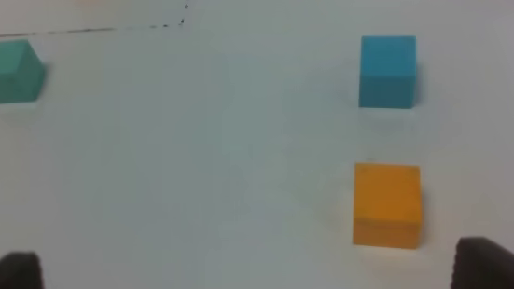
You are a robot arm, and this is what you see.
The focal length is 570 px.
For my lab report, what is the width of the orange cube @ <387, 205>, in cm? Just the number. -> 4.1
Which is closer: the orange cube @ <387, 205>, the teal cube @ <8, 72>? -> orange cube
Roughly how far is the orange cube @ <387, 205> from the blue cube @ <387, 72> in the actual scene, in cm? Just the number. -> 11.0
